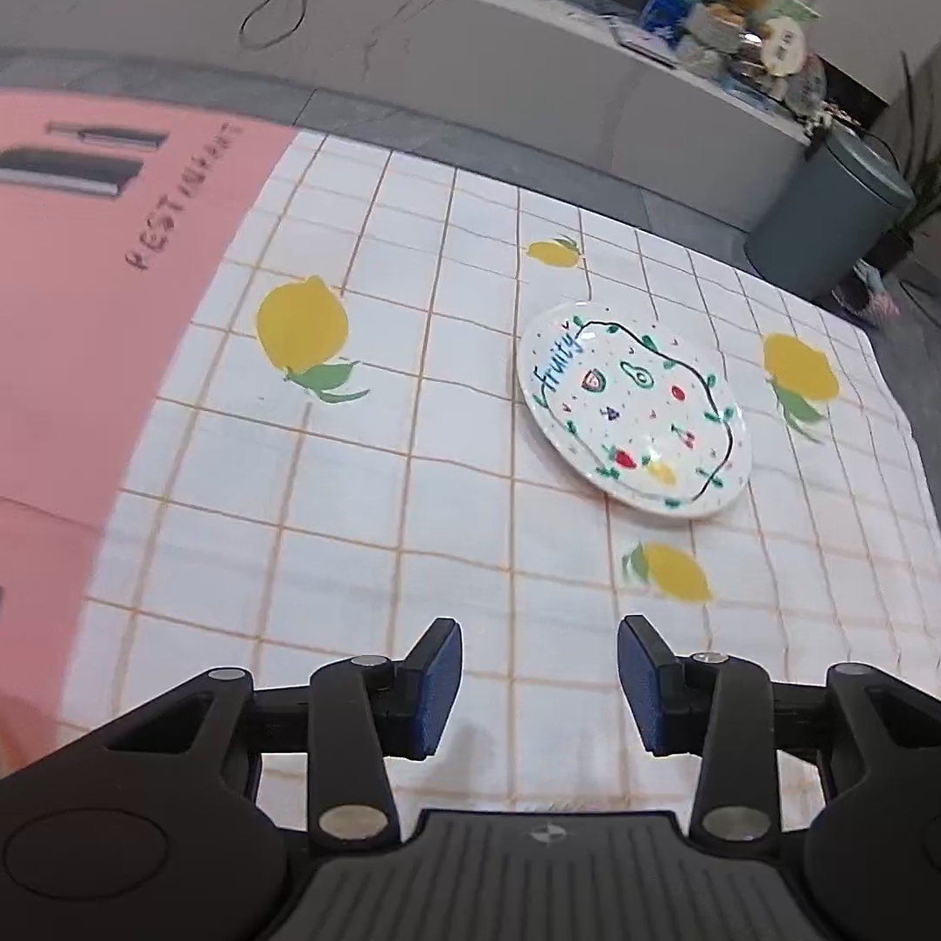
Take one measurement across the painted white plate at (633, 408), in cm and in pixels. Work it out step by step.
Real span: about 14.5 cm
Opposite edges: (522, 339), (747, 480)
Apparent span = sqrt((747 - 522)^2 + (480 - 339)^2) = 266 px
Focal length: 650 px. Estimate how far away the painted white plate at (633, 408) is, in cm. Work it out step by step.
Distance = focal length * real span / apparent span = 650 * 14.5 / 266 = 35.4 cm
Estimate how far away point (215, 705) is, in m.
0.08
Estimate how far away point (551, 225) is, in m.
0.43
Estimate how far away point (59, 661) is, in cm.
17.4
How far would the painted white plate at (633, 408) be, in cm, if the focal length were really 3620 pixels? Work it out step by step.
Distance = focal length * real span / apparent span = 3620 * 14.5 / 266 = 197.3 cm
